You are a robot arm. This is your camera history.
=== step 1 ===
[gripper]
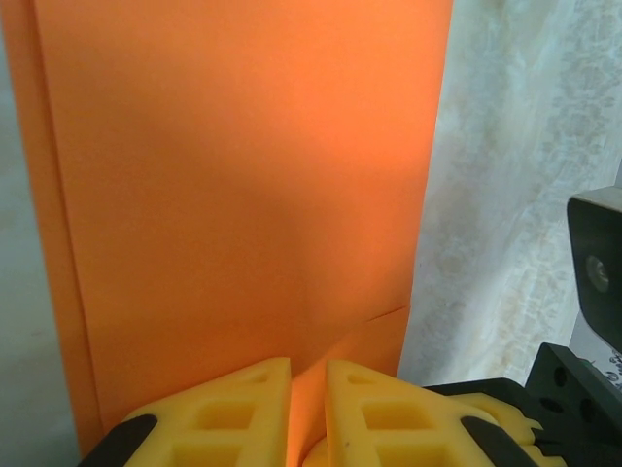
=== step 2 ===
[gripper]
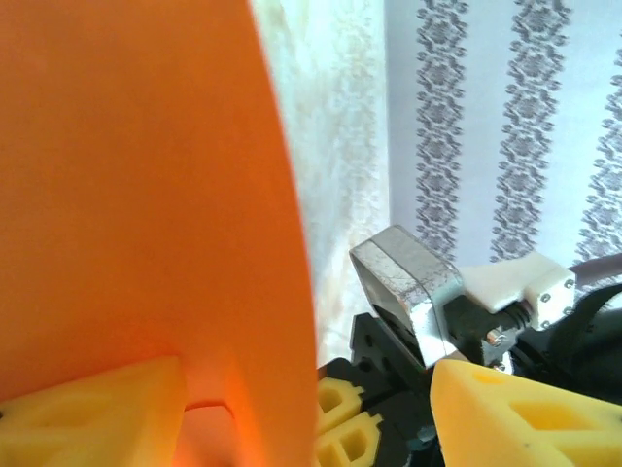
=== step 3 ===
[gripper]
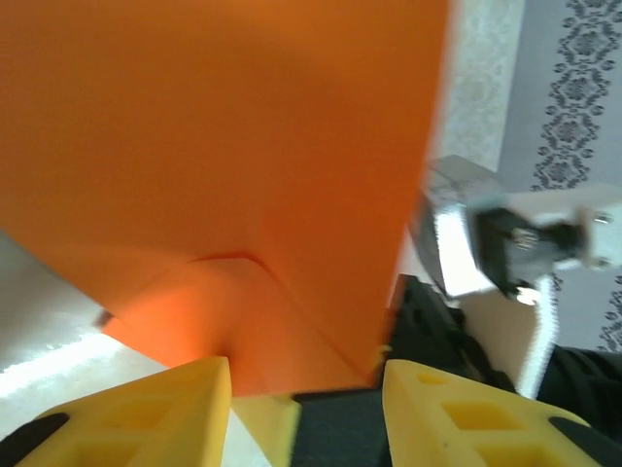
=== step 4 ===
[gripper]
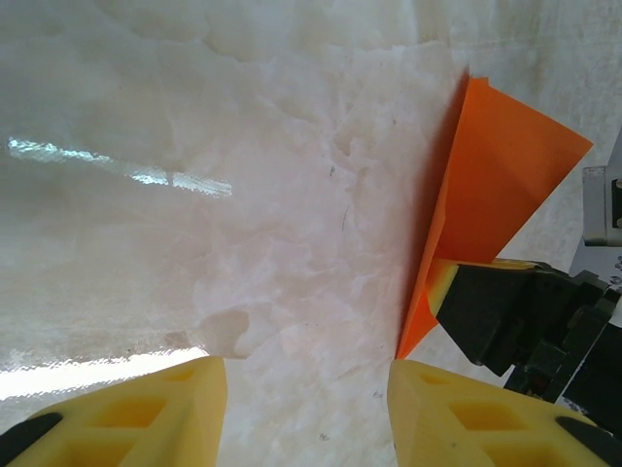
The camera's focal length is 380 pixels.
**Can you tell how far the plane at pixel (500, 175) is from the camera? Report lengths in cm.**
About 24.3cm from the camera.

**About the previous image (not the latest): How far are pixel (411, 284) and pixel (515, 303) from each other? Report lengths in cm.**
About 4.8cm.

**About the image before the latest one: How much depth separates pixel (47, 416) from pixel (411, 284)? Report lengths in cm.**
My estimate is 10.2cm.

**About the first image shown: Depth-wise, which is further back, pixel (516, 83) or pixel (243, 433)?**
My answer is pixel (516, 83).

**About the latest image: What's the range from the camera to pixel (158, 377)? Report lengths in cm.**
It's 7.8cm away.

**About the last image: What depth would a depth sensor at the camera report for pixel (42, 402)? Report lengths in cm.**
It's about 12.6cm away.

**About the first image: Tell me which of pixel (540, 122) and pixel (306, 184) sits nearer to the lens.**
Pixel (306, 184) is the nearer one.

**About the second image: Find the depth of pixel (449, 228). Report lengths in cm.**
70.5cm, roughly.

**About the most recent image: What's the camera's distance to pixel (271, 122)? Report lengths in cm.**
It's about 15.6cm away.

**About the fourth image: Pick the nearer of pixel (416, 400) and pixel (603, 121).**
Pixel (416, 400) is closest.

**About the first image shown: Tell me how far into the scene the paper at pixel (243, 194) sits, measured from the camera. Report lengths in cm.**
I'd say 7.3cm.

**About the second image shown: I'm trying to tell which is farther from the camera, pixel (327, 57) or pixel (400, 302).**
Pixel (327, 57).

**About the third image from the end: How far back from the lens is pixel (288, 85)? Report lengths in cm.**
Estimated at 19.8cm.

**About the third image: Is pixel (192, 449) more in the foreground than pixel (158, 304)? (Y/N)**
Y

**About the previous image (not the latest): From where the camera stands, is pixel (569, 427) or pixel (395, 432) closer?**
That's pixel (569, 427).

